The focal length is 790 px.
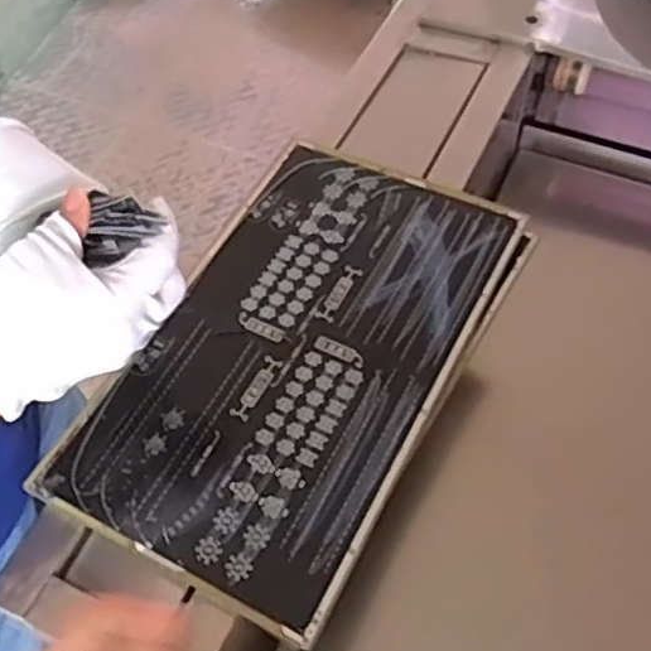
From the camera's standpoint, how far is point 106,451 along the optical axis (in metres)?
0.497

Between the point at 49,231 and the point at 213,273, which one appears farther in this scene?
the point at 213,273

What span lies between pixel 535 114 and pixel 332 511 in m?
0.498

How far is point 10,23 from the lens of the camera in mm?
2276

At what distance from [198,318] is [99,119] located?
1.832 meters

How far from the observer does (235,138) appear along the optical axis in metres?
2.100

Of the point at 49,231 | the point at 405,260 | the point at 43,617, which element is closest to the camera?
the point at 49,231

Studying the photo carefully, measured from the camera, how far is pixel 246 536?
1.508ft

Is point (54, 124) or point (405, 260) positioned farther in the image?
point (54, 124)

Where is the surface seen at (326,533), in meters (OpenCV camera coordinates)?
(0.000, 0.120, 0.457)

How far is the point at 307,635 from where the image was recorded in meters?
0.429

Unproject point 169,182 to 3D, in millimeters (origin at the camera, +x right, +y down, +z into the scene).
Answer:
(-411, -377, 2077)

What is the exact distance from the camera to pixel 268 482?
1.566 ft

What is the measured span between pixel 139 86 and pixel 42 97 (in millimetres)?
280

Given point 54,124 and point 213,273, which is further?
point 54,124

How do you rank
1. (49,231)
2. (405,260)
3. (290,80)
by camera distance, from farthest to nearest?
(290,80)
(405,260)
(49,231)

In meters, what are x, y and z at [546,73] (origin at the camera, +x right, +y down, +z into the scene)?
(0.209, -0.238, 0.752)

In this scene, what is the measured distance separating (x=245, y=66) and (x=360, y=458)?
194.7cm

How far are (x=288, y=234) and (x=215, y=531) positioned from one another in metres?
0.231

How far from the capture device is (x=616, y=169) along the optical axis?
0.787 metres

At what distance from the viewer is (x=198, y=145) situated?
211.6 centimetres

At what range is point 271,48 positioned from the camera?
226.0 centimetres

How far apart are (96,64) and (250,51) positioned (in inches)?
18.33
